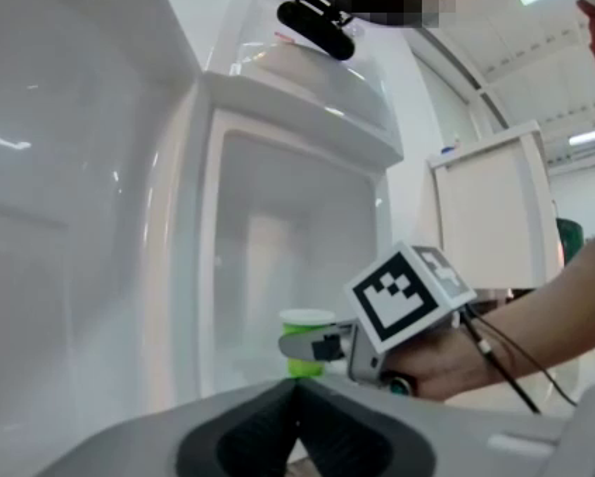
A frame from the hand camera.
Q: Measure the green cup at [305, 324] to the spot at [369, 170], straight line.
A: 0.245 meters
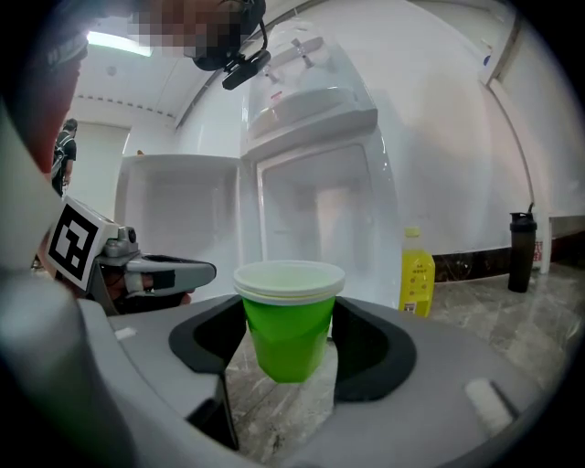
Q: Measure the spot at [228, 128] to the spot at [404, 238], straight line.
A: 0.483 meters
